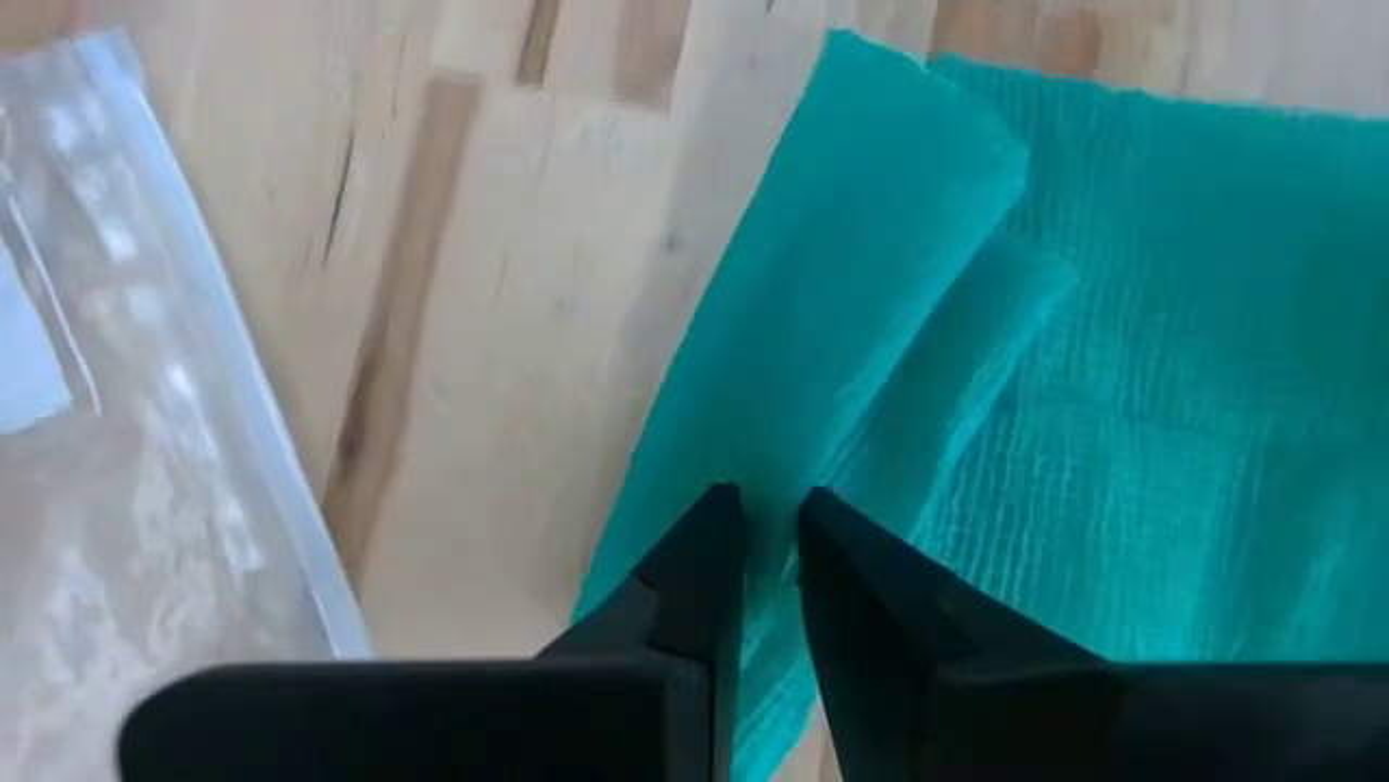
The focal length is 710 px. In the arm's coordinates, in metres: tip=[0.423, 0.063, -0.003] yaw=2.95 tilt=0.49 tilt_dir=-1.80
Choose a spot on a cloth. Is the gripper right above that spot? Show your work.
Cloth: at (1038, 326)
Where the gripper would land: (774, 512)
Error right in the picture: about 0.041 m
Error up in the picture: about 0.028 m
Picture right, in the arm's axes = (cos(yaw), sin(yaw)) = (cos(2.95), sin(2.95)) = (-0.982, 0.190)
Picture up, in the arm's axes = (-sin(yaw), cos(yaw)) = (-0.190, -0.982)
Move = error right * picture right + error up * picture up = 0.041 * (-0.982, 0.190) + 0.028 * (-0.190, -0.982) = (-0.046, -0.020) m
Goal = tip + move = (0.423, 0.063) + (-0.046, -0.020) = (0.377, 0.043) m
Distance to move = sqrt((-0.046)^2 + (-0.020)^2) = 0.050 m
Lined up (within 0.02 m)? 0.050 >= 0.02, so no
